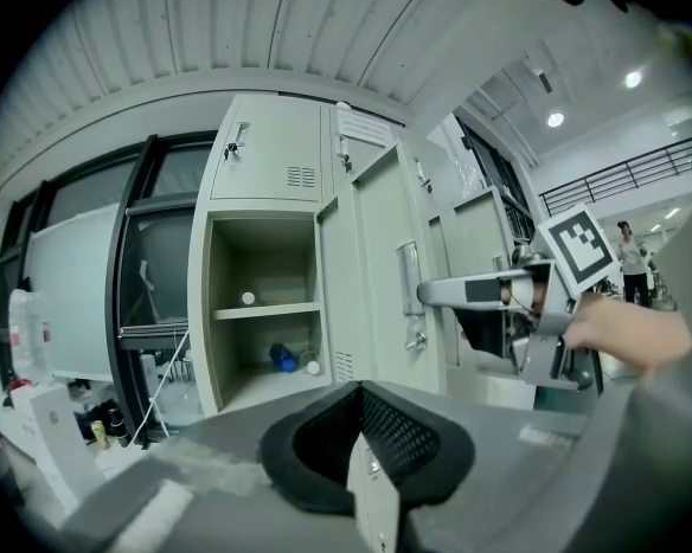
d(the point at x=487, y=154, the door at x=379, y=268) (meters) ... 4.988
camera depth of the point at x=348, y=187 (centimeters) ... 29.8
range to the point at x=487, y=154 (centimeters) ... 296.6
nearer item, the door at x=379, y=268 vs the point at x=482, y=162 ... door at x=379, y=268
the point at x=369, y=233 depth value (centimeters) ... 27.4
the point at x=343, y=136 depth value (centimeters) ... 48.8
